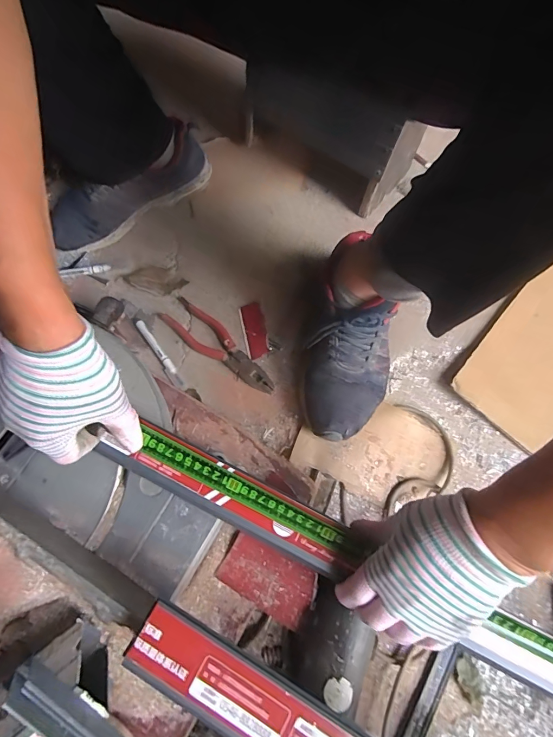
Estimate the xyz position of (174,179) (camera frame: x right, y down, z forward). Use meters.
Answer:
(-0.162, -0.297, 0.599)

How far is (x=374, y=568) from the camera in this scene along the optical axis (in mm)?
327

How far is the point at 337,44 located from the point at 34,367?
0.601m

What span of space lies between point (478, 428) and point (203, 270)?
46.2cm

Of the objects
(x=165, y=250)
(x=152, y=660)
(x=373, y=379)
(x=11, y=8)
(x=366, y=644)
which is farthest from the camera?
(x=165, y=250)

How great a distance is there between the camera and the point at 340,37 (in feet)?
1.809

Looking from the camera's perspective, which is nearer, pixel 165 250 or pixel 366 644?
pixel 366 644

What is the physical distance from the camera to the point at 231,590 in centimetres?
43.1

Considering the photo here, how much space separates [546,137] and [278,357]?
35.9 cm

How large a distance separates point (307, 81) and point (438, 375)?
18.78 inches

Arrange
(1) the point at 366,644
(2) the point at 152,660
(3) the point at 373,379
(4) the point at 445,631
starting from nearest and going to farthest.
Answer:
(2) the point at 152,660
(4) the point at 445,631
(1) the point at 366,644
(3) the point at 373,379

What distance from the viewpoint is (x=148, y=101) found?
1.672 ft

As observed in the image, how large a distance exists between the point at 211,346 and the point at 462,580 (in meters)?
0.397

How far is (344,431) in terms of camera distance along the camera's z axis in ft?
1.627

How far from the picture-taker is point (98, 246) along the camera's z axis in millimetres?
605

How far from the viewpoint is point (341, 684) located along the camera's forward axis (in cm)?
37.7

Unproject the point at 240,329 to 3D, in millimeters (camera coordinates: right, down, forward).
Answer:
(-55, -58, 574)

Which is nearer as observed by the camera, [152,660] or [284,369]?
[152,660]

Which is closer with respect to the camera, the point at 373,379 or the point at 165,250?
the point at 373,379

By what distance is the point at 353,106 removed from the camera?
1.932ft

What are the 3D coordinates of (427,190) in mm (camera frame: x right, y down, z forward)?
(142, -169, 379)

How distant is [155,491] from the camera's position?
0.385 metres

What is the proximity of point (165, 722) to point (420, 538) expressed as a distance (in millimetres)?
328
